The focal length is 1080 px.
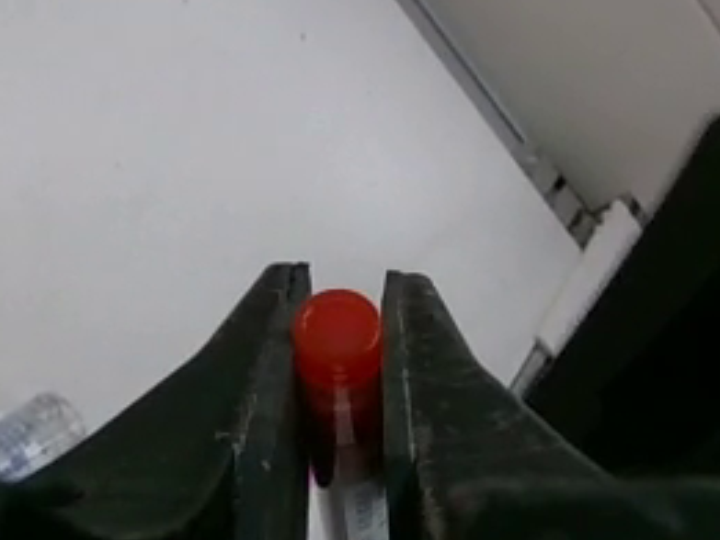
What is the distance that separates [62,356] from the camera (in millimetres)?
486

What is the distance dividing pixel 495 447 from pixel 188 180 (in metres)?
0.50

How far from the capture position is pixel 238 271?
0.57m

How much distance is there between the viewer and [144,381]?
510 mm

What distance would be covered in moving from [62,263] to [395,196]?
24.1 cm

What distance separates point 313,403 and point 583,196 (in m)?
0.78

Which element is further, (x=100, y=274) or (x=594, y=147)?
(x=594, y=147)

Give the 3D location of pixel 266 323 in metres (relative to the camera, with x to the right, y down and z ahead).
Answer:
(-0.010, 0.006, 0.120)

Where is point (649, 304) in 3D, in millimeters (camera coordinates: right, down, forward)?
(54, 6, 199)

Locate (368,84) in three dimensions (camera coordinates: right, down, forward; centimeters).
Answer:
(0.6, -12.2, 70.2)

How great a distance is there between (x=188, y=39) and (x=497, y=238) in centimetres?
25.3

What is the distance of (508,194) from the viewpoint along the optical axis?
0.76 m

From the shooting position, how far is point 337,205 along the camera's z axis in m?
0.64

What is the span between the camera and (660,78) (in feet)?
2.58

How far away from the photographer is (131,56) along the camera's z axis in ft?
1.89

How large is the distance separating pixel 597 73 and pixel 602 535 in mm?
807

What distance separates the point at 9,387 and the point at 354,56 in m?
0.34

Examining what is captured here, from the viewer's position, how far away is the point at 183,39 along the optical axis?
1.982 ft

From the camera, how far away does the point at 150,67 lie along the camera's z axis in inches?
22.85
